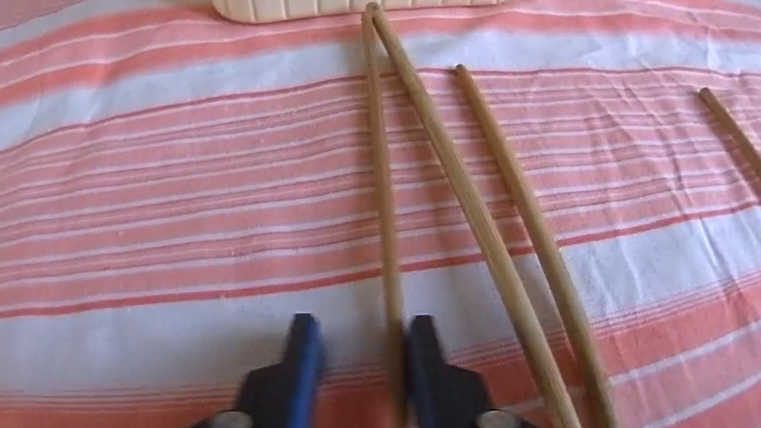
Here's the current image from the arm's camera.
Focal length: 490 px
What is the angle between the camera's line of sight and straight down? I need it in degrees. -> 34°.
